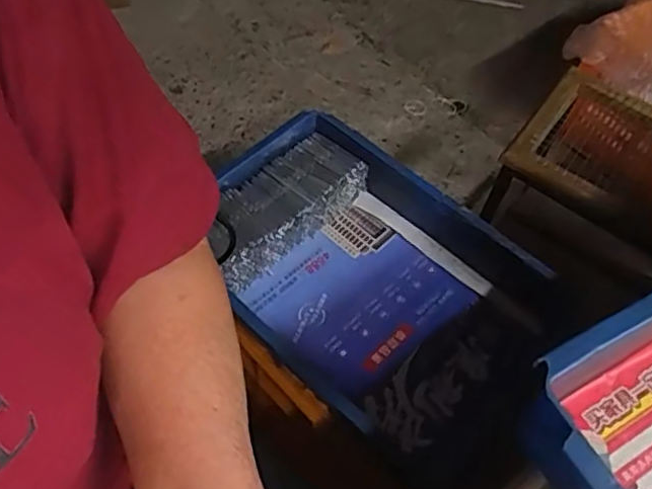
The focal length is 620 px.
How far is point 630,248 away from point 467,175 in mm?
319

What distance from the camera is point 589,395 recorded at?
0.412m

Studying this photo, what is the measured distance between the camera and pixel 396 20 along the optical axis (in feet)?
4.333

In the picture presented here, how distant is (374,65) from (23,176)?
118.2 centimetres

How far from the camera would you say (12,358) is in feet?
0.733

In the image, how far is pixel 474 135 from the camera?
1226 millimetres

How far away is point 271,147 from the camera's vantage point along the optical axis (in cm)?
78.3

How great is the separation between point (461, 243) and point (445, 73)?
0.649 meters

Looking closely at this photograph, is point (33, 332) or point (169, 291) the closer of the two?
point (33, 332)

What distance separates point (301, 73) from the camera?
4.173ft

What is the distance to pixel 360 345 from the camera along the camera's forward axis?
0.718 m

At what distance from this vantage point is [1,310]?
0.706ft

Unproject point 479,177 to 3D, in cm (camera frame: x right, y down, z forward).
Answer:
(29.1, -12.8, 118.8)

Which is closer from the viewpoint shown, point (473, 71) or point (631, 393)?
point (631, 393)

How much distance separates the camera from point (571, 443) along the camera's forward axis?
0.326 meters

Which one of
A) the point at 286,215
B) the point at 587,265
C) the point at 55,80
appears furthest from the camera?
the point at 587,265

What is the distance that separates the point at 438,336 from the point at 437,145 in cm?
58.3

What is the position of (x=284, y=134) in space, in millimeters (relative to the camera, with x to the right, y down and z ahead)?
(-53, -142, 793)

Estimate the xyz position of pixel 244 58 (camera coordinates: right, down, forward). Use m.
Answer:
(-0.169, -0.390, 1.285)

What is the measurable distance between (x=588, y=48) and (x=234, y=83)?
666 mm

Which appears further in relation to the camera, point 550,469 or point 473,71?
point 473,71

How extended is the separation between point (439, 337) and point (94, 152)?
55.9 centimetres

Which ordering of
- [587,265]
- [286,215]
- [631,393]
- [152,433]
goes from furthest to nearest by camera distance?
[587,265], [286,215], [631,393], [152,433]
